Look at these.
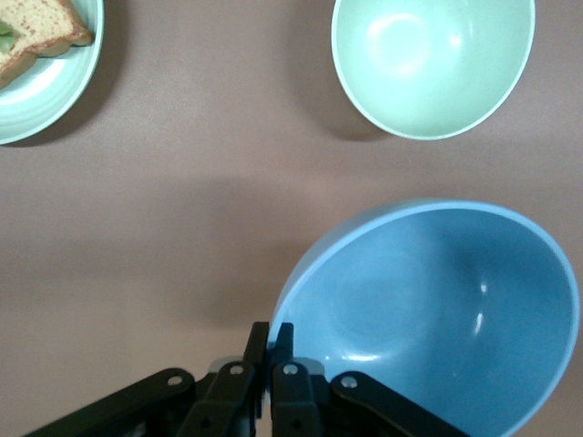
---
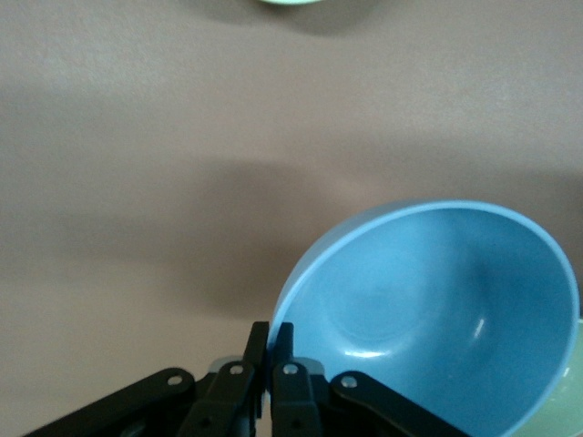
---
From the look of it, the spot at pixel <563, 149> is 282 mm from the camera.
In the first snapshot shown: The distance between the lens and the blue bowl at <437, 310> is 192 mm.
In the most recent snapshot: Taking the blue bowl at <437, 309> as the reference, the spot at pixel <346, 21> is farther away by 49 mm.
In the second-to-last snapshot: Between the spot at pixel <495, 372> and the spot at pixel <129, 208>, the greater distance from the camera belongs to the spot at pixel <129, 208>.
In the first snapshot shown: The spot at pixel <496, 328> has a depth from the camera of 177 mm.
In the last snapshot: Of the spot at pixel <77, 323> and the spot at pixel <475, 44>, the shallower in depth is the spot at pixel <475, 44>.
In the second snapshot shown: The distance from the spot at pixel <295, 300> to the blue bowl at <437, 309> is 81 mm.
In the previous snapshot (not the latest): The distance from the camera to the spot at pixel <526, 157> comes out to 313 mm.
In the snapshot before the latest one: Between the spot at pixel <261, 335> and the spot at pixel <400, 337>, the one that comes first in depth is the spot at pixel <261, 335>.
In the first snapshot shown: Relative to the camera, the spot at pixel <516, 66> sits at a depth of 239 mm.
